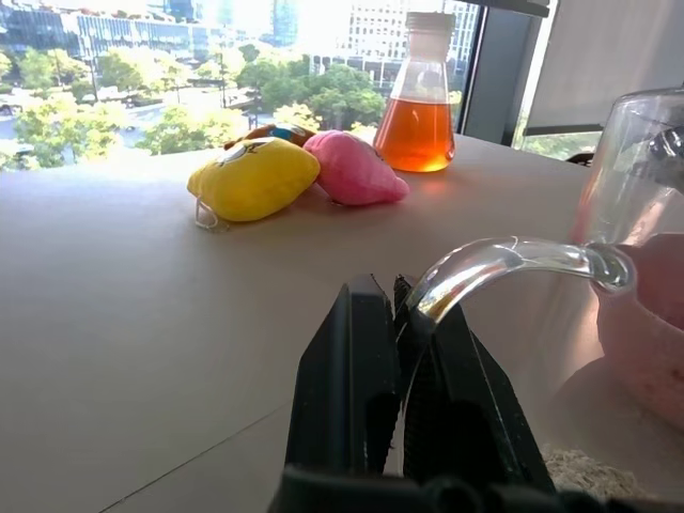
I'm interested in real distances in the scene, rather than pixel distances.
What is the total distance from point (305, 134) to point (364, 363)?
0.343 m

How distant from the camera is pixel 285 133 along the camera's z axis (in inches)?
14.55

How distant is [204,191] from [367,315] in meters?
0.270

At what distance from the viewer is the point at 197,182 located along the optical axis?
31.8 centimetres

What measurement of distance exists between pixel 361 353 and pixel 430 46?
1.458ft

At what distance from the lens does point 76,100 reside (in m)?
1.181

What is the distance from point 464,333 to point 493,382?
1.0 cm

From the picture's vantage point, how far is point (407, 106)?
0.448m

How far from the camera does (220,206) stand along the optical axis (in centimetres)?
31.2

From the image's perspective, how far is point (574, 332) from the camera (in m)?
0.164

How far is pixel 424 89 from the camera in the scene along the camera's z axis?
44.3 cm

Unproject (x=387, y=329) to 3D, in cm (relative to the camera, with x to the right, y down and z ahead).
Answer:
(0.7, 1.2, 6.9)

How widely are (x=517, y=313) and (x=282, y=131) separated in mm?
267

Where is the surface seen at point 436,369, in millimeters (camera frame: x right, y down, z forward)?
(15, 18, 68)

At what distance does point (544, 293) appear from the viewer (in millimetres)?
184

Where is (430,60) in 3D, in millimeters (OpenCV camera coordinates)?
(92, -208, 440)

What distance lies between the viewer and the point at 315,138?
0.359 meters

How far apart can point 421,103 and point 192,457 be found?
405 millimetres
